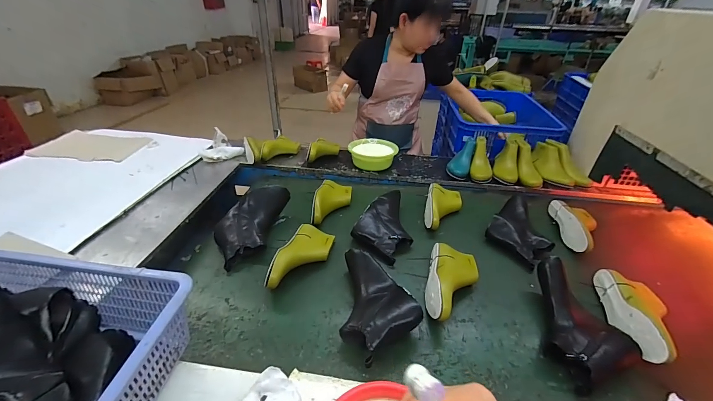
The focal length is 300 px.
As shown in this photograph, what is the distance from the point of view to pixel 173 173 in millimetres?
1088

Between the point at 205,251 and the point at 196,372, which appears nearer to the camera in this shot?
the point at 196,372

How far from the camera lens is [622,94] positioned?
1002 mm

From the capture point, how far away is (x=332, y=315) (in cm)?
67.2

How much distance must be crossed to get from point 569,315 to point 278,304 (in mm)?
625

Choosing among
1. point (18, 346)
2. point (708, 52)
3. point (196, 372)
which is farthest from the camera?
point (708, 52)

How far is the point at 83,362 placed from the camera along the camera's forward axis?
472 millimetres

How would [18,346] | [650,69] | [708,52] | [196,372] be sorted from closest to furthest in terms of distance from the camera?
[18,346]
[196,372]
[708,52]
[650,69]

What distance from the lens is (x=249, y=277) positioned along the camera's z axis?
2.495 feet

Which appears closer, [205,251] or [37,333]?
[37,333]

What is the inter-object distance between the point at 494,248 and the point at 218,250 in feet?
2.52

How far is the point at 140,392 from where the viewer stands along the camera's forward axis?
0.43 metres

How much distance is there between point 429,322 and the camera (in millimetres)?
662

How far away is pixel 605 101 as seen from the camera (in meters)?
1.08

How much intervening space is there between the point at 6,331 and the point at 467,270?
0.79 m

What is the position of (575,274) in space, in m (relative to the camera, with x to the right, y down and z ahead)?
(0.583, 0.198, 0.808)

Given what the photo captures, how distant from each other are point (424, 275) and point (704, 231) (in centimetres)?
85.5

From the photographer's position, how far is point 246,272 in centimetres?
77.4

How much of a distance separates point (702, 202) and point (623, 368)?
18.32 inches

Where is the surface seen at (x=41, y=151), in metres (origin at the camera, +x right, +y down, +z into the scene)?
(-1.152, -0.179, 1.109)

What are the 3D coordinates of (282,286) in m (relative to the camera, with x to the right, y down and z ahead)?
(-0.179, 0.209, 0.736)

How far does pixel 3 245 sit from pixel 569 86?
2.88 meters
